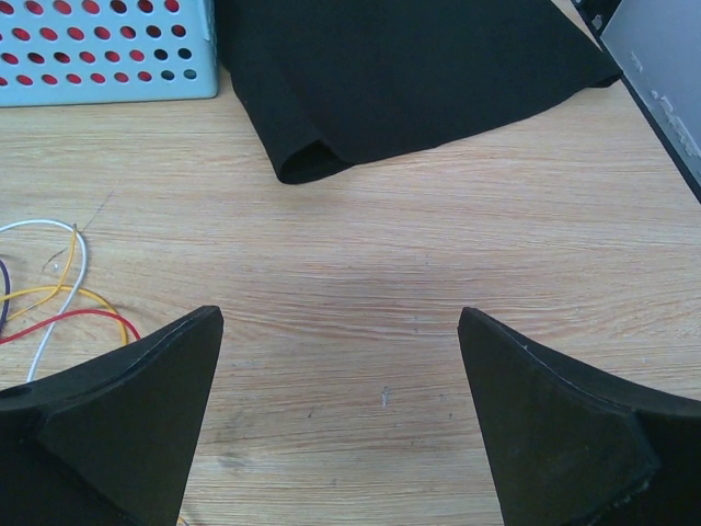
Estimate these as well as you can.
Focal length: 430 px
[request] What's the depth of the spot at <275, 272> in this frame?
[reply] 240mm
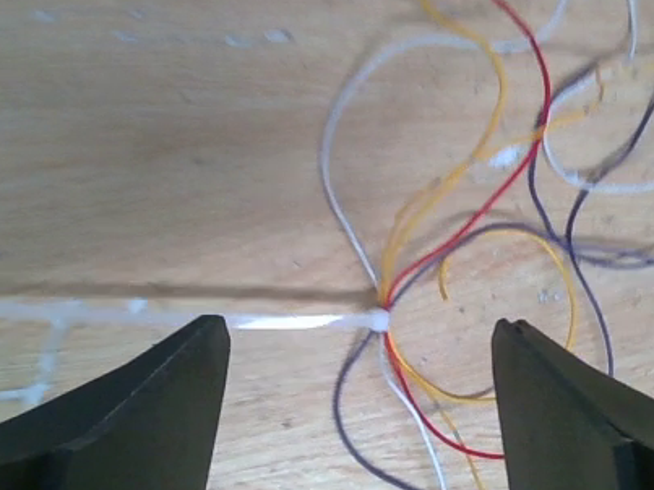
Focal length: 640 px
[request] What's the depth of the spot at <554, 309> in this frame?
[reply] 275mm
